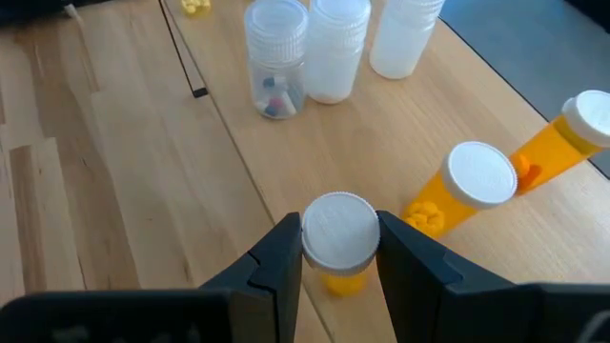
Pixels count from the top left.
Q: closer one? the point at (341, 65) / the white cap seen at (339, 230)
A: white cap seen at (339, 230)
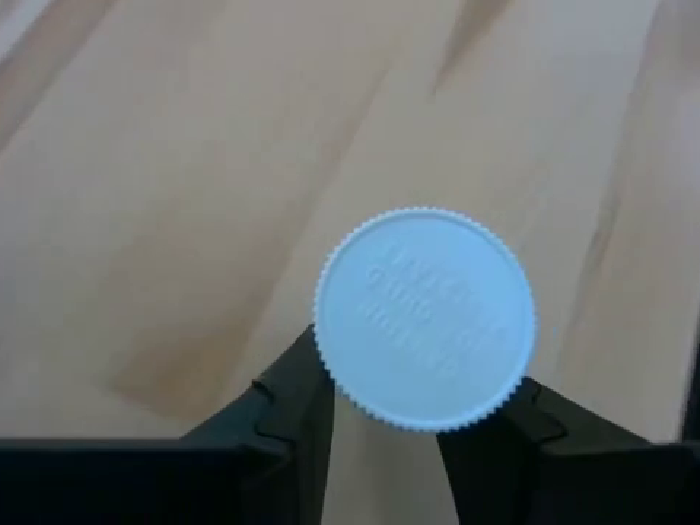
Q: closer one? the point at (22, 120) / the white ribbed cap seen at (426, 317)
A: white ribbed cap seen at (426, 317)
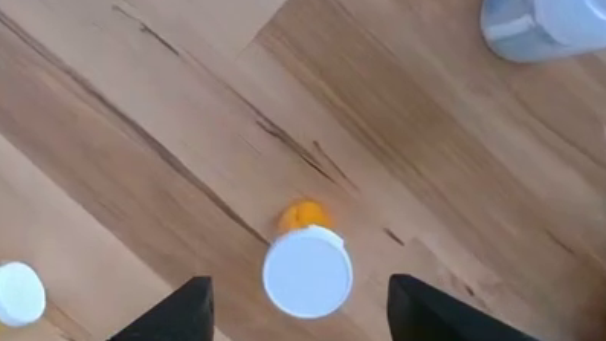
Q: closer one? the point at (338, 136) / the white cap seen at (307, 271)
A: white cap seen at (307, 271)
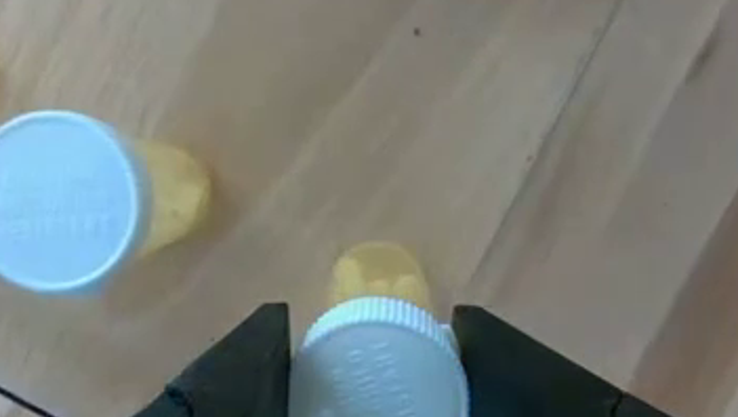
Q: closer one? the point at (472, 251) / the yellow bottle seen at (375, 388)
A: yellow bottle seen at (375, 388)
